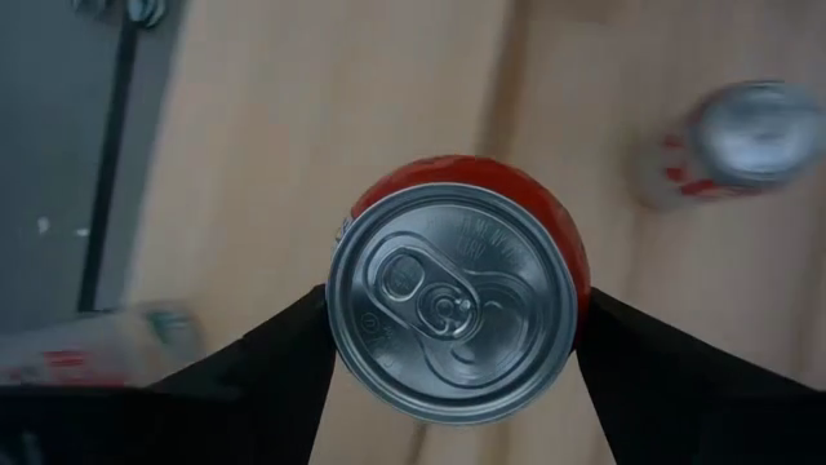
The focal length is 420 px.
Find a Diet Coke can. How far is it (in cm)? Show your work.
Pixel: (460, 282)
Endpoints: (409, 412), (505, 166)
Size in the image = sqrt((505 - 409)**2 + (412 - 166)**2) = 264 px
Physical size ~ 5.9 cm
Depth = focal length * physical size / size in the image = 420 * 5.9 / 264 = 9.4 cm
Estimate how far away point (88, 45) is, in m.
1.35
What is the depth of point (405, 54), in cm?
22.8
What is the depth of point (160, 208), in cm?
25.5
